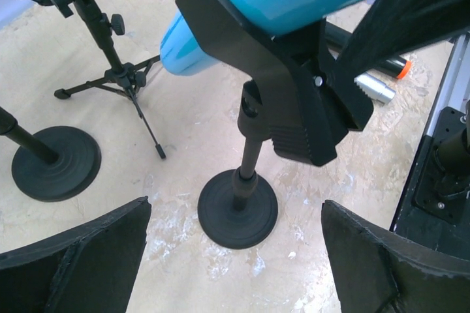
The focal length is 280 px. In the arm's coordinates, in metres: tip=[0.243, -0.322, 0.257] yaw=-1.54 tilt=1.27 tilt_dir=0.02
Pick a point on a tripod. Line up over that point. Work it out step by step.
Tripod: pixel (125, 75)
Where the gripper would land: (232, 254)
Gap right in the picture ~ -0.153 m
Gap up in the picture ~ 0.219 m
Picture right, in the arm's axes = (cos(yaw), sin(yaw)) = (cos(-1.54), sin(-1.54)) = (0.031, -1.000)
Picture up, in the arm's axes = (-sin(yaw), cos(yaw)) = (1.000, 0.031)
Move = gap right * picture right + gap up * picture up = -0.153 * (0.031, -1.000) + 0.219 * (1.000, 0.031) = (0.214, 0.160) m
Target = tip + move = (0.243, -0.322) + (0.214, 0.160) = (0.457, -0.162) m
Distance to move = sqrt(0.214**2 + 0.160**2) = 0.267 m
Lined up before moving (within 0.02 m)? 0.267 >= 0.02, so no
